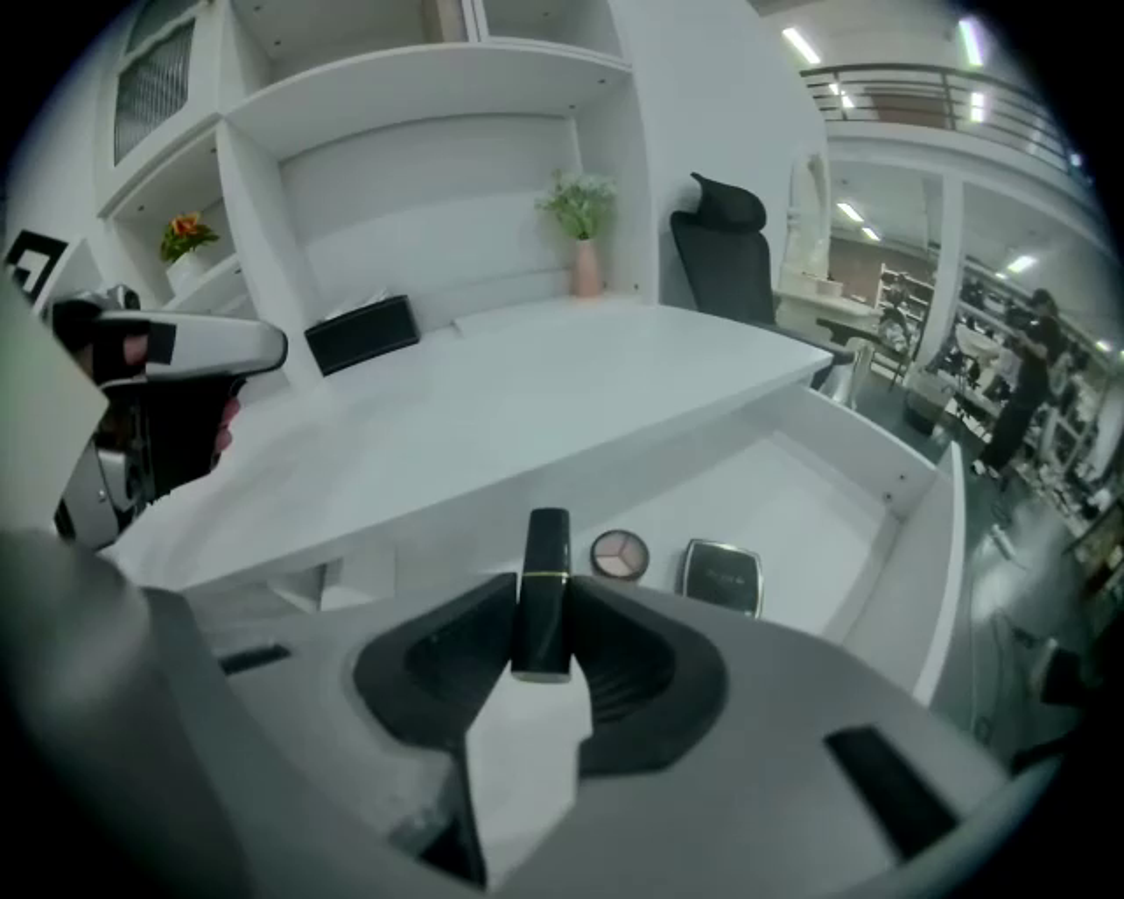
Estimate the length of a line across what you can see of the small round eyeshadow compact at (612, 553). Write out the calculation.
Real span ~ 4.9 cm
Edges: (590, 550), (649, 559)
Span in pixels = sqrt((649 - 590)**2 + (559 - 550)**2) = 60 px
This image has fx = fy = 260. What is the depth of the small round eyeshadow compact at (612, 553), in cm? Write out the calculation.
Depth = focal length * real span / span in pixels = 260 * 4.9 / 60 = 21.2 cm
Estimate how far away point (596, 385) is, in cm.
21.3
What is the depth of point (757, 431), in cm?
33.6
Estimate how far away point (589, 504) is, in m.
0.271
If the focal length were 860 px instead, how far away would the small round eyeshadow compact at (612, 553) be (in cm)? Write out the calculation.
Depth = focal length * real span / span in pixels = 860 * 4.9 / 60 = 70.2 cm
